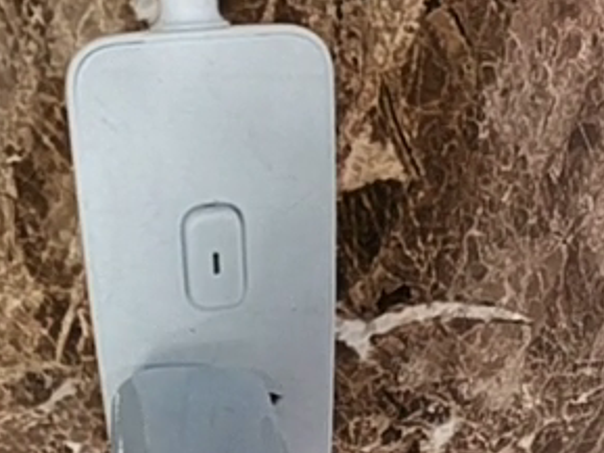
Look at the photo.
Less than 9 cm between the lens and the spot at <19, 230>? no
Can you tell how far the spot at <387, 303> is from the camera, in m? Somewhere near 0.166 m.
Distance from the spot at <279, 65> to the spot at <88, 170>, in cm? They're about 3.5 cm apart.
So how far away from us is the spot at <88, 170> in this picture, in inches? Looks like 4.3 in.
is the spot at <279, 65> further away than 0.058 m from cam yes
